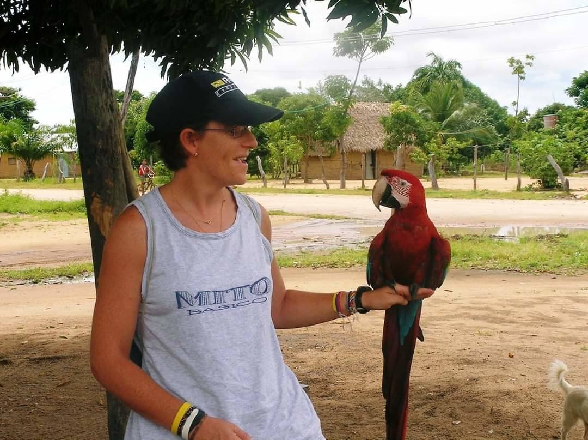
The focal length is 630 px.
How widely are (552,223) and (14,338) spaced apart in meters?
11.2

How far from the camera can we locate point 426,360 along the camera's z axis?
4727mm

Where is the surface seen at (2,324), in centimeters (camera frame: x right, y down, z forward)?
(-282, 101, 611)

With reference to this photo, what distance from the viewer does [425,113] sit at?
31.2 meters

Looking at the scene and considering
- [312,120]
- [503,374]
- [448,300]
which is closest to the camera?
[503,374]

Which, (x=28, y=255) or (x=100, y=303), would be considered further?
(x=28, y=255)

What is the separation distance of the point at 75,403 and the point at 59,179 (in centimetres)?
3241

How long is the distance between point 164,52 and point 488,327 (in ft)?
13.0

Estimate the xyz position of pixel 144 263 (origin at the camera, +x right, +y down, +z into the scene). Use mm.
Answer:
(-332, 97, 1401)

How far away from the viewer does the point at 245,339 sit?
147 cm

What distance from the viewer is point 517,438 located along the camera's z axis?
3.51m

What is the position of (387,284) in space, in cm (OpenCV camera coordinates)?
(25, 17, 171)

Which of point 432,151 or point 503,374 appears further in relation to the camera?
point 432,151

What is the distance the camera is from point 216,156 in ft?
4.96

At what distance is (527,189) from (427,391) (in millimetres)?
20157

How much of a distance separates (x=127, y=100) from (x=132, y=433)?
650 centimetres

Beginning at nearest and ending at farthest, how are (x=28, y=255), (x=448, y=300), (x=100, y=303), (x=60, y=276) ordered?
(x=100, y=303)
(x=448, y=300)
(x=60, y=276)
(x=28, y=255)

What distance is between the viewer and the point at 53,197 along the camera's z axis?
23.8 meters

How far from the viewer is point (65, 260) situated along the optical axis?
1021 centimetres

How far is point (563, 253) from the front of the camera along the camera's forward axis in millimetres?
9453

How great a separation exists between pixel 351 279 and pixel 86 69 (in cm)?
581

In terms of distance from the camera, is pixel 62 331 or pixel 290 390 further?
pixel 62 331

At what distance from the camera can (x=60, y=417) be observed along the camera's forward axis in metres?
3.91
